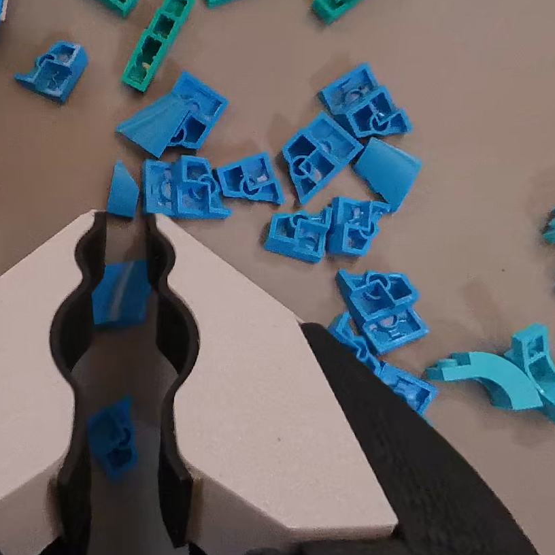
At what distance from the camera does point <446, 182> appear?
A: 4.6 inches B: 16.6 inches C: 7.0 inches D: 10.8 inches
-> C
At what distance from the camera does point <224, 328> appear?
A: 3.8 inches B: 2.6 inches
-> A
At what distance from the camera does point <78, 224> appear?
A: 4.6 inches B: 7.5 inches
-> A
